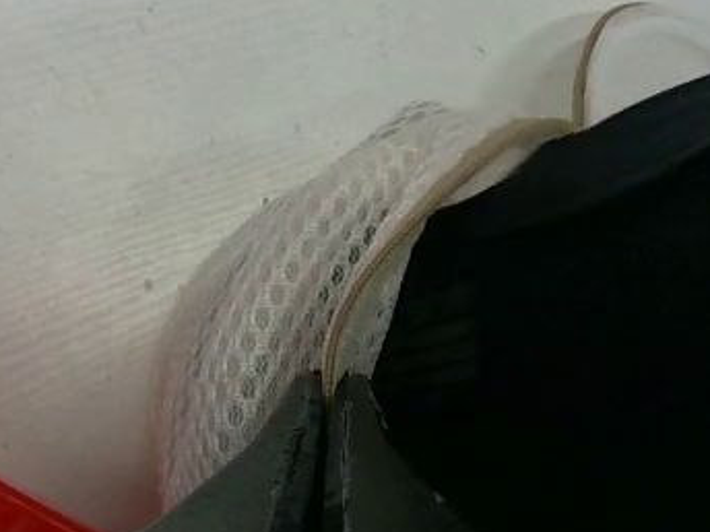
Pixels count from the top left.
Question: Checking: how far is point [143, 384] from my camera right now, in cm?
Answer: 23.1 centimeters from the camera.

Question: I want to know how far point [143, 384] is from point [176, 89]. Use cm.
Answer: It comes to 9.0 centimeters.

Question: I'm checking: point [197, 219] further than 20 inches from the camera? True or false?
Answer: False

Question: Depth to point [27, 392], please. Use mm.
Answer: The camera is 221 millimeters from point [27, 392].

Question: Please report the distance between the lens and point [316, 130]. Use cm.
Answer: Roughly 26.4 centimeters from the viewpoint.

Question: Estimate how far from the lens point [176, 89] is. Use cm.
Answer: Depth: 25.0 centimeters.

